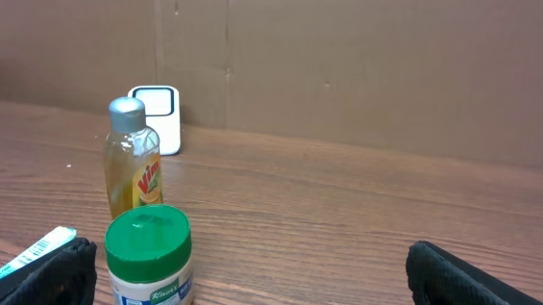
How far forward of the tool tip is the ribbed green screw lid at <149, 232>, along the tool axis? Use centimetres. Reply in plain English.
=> Moving straight along its axis, the tool tip reaches the level of the ribbed green screw lid at <149, 232> after 12.2 cm.
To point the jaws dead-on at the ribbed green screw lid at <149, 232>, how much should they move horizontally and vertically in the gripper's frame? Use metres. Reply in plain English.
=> The in-plane displacement from the gripper axis to the ribbed green screw lid at <149, 232> amounts to 0.087 m left and 0.097 m down.
